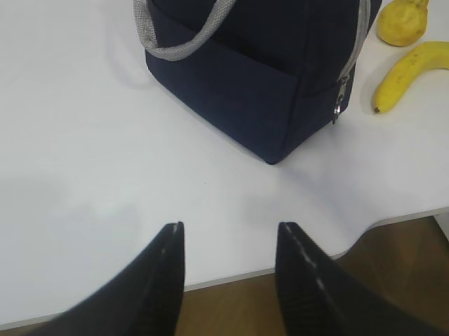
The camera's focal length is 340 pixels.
Q1. If the wrist camera were rolled a half turn about its viewing axis before the shot, which side of the zipper seen at (358, 43) would the grey woven strap handle seen at (177, 52) appear on, right or left?
A1. right

Q2. Compared with the spot now at the image centre, does the zipper seen at (358, 43) slip out of the picture earlier or later when the camera turns right?
A2. later

